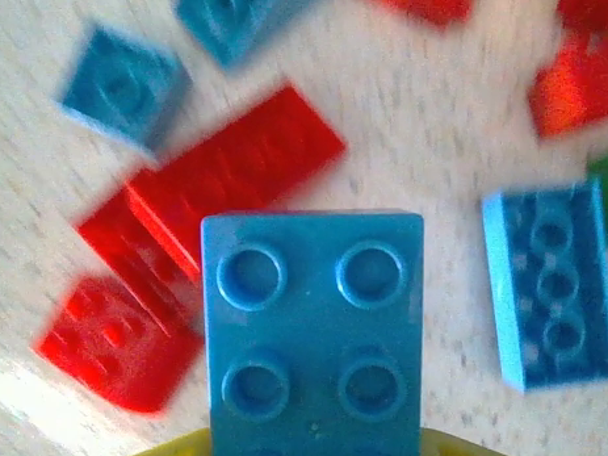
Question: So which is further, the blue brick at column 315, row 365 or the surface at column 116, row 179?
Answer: surface at column 116, row 179

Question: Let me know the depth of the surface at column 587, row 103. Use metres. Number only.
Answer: 0.155

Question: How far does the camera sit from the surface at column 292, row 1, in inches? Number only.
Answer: 6.9

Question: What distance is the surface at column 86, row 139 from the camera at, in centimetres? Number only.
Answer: 19.4

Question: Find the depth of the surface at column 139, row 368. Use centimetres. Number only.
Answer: 16.8

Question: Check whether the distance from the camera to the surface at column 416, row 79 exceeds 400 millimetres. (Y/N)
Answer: N.

